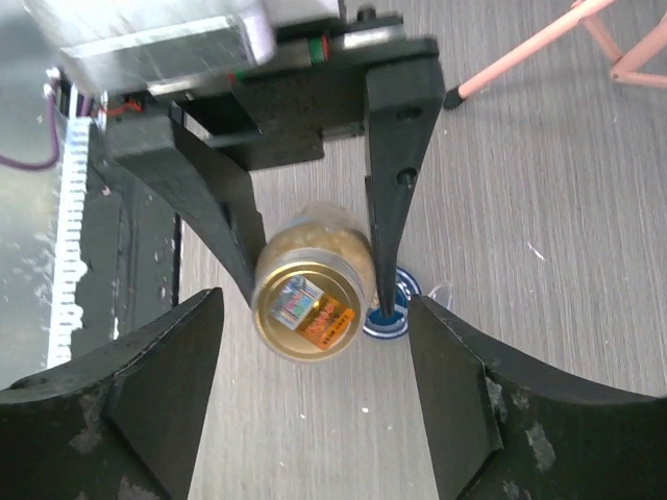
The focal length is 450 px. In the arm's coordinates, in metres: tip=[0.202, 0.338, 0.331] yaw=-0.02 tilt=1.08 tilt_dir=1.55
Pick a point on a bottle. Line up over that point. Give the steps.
Bottle: pixel (316, 275)
Going straight down, the gripper lands at: (311, 303)
Error right in the image ≈ 0.001 m
Error up in the image ≈ 0.010 m
Image right, in the arm's axes = (cos(yaw), sin(yaw)) = (cos(-0.02), sin(-0.02)) = (1.000, -0.020)
Image up, in the arm's axes = (-sin(yaw), cos(yaw)) = (0.020, 1.000)
Move = error right * image right + error up * image up = 0.001 * (1.000, -0.020) + 0.010 * (0.020, 1.000) = (0.001, 0.010) m
Target = tip + move = (0.202, 0.338) + (0.001, 0.010) = (0.203, 0.348) m
Length of the move = sqrt(0.001^2 + 0.010^2) = 0.010 m
Lined up before moving (within 0.02 m)? 0.010 < 0.02, so yes
